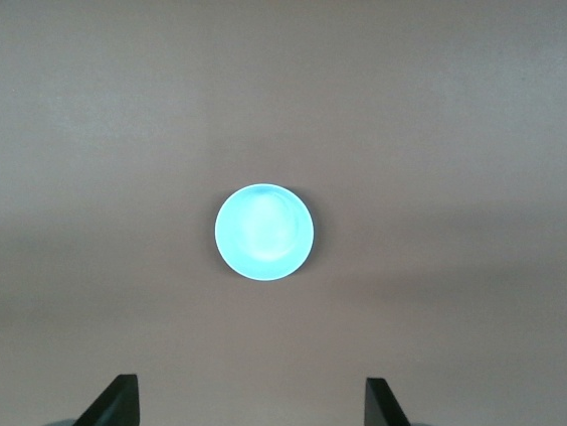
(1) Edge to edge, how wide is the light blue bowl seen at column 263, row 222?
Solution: around 123 mm
